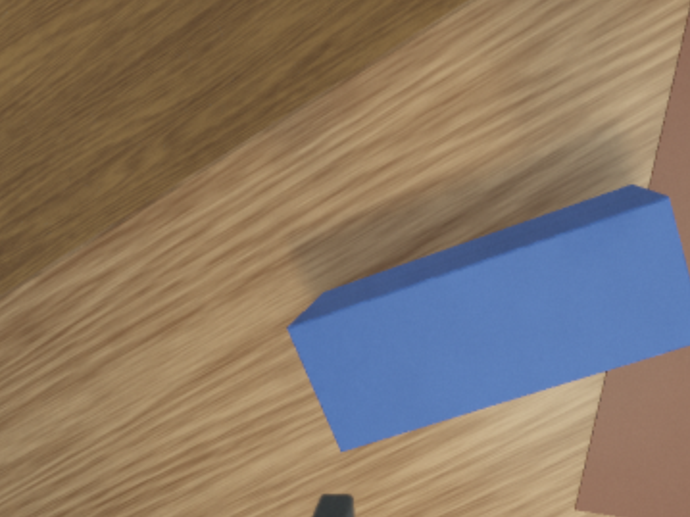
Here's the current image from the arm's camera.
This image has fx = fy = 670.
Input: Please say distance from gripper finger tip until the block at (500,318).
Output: Estimated at 104 millimetres.
